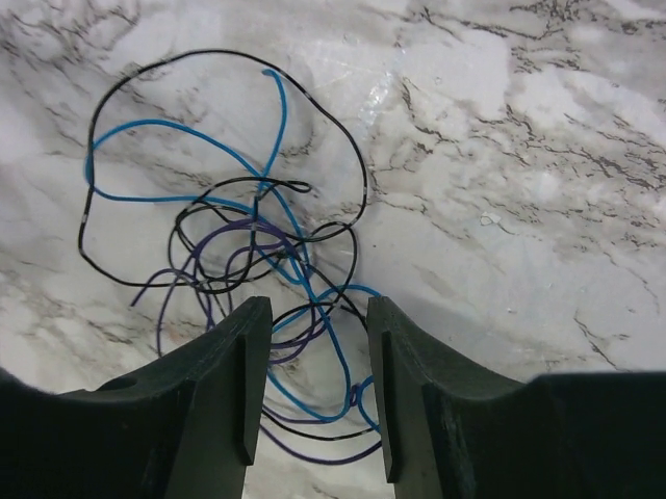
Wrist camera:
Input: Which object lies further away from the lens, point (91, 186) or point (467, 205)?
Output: point (91, 186)
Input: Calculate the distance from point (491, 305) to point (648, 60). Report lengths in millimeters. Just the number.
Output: 100
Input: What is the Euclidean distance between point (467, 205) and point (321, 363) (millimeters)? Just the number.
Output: 96
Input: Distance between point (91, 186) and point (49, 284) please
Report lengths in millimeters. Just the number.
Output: 66
